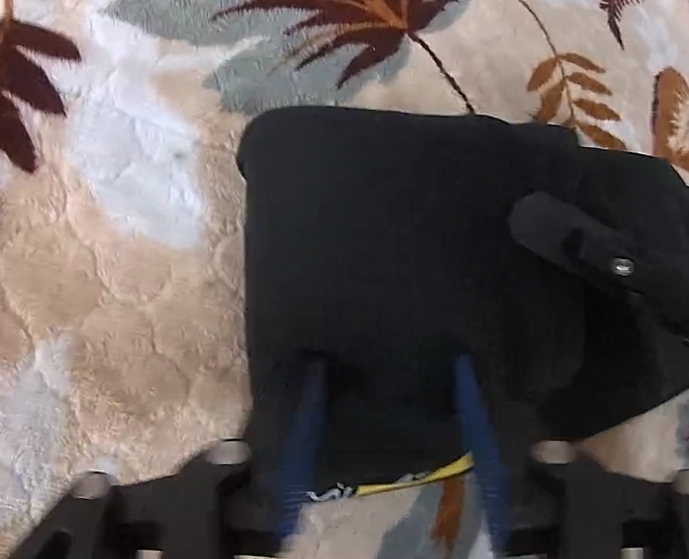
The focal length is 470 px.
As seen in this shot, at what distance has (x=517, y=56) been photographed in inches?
8.17

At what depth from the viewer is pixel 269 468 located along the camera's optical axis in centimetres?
7.8

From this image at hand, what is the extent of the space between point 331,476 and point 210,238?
7.5cm

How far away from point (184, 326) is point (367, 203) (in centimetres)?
6.0

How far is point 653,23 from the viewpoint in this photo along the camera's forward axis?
0.317 meters

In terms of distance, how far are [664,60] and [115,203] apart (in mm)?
427

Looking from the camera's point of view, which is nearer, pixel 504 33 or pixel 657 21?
pixel 504 33

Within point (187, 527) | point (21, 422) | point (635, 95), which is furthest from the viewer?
point (635, 95)

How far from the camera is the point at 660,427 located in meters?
0.228

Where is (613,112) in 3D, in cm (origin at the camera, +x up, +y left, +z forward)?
(10.3, -16.7, 24.5)

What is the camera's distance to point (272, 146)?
4.84 inches

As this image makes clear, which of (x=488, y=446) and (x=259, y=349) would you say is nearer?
(x=488, y=446)

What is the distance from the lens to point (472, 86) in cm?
18.9

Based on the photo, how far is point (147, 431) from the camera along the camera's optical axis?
115 millimetres

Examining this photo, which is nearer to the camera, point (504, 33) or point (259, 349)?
point (259, 349)

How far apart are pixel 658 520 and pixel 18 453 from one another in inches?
5.57

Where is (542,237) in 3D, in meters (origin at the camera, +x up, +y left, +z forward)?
(0.012, -0.058, 0.129)

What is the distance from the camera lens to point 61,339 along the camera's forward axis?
0.107 metres

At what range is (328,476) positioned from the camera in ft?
0.416

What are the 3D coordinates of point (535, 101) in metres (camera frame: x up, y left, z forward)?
(0.089, -0.095, 0.209)

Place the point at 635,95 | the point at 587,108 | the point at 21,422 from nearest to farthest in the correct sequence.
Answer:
the point at 21,422, the point at 587,108, the point at 635,95

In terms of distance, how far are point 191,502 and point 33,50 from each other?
0.128m

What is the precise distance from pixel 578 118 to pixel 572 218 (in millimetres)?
139
